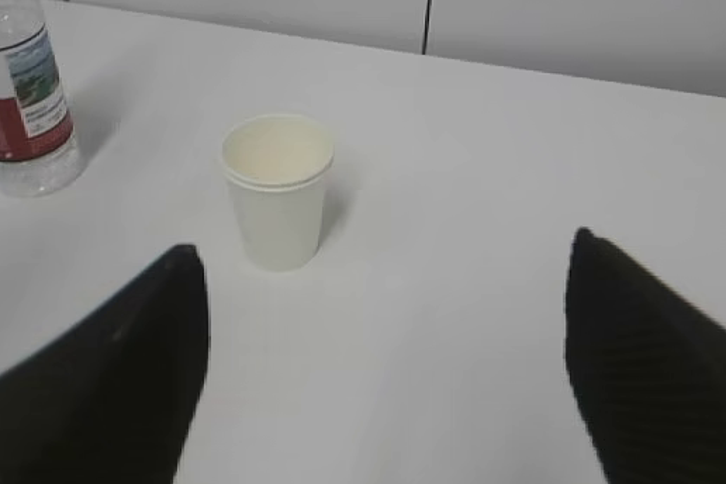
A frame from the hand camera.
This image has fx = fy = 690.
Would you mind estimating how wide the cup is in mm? I'd say 64 mm.
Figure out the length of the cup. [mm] 108 mm.
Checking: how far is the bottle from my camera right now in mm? Estimated at 457 mm.
